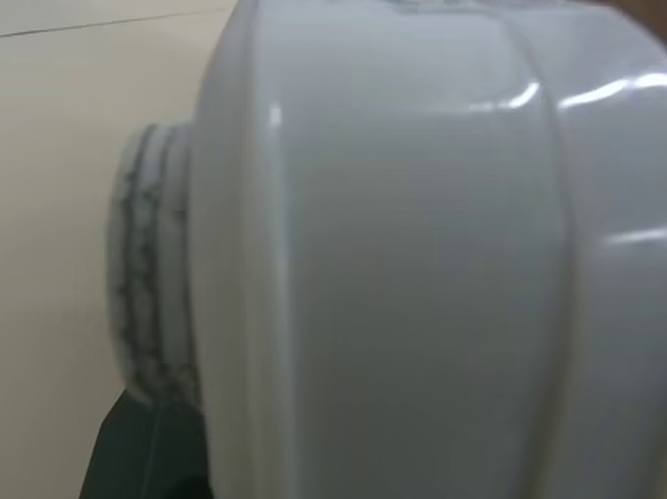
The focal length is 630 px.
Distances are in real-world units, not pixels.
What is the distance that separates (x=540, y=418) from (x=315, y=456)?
0.017 metres

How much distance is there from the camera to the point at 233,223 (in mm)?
47

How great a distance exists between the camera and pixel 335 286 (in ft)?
0.156

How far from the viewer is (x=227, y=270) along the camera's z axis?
4.8 centimetres

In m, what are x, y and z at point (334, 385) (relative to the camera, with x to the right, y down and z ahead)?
(0.000, 0.010, 0.047)

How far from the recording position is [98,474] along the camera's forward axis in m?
0.061

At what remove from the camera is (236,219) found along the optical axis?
4.7 centimetres

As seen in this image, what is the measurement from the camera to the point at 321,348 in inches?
1.85

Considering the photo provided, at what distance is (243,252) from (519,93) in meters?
0.028

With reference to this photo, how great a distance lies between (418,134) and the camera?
54mm

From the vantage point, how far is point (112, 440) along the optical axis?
64 mm

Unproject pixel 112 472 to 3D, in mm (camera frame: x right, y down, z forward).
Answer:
(-22, 22, 60)

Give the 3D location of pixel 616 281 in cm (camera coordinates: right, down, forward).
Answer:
(2.1, 0.2, 4.9)

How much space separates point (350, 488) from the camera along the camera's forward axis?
0.049 metres

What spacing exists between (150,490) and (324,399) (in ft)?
0.075
